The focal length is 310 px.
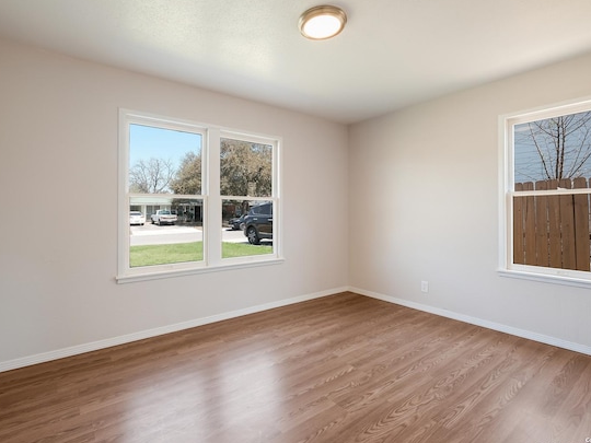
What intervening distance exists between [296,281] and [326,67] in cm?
274

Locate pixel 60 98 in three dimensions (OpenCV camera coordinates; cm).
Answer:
(-207, -108, 261)

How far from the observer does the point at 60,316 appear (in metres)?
2.62

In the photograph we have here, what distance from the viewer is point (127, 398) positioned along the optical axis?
2.09 metres

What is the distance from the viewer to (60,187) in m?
2.62

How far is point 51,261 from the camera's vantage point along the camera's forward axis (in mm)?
2575

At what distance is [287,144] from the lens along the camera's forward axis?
13.9 ft

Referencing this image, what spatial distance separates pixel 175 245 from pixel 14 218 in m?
1.39

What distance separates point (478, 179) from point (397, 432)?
281cm

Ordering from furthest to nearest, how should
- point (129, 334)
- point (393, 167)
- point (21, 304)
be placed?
point (393, 167)
point (129, 334)
point (21, 304)

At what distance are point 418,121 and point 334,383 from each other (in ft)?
10.9

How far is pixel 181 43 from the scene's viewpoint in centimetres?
250

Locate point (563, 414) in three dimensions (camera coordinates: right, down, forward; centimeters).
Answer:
(166, 120, 204)

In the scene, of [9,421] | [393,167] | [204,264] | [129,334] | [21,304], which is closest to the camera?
[9,421]

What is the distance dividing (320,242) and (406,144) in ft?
5.93

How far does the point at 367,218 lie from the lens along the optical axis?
15.7 feet

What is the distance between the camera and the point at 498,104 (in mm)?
3384

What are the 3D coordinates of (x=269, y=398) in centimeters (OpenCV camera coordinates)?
(-18, 121, 213)

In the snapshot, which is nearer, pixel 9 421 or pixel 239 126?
pixel 9 421

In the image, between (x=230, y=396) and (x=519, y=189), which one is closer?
(x=230, y=396)

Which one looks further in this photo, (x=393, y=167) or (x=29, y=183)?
(x=393, y=167)

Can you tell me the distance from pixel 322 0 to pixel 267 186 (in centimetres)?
241

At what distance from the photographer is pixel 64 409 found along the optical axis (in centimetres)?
195
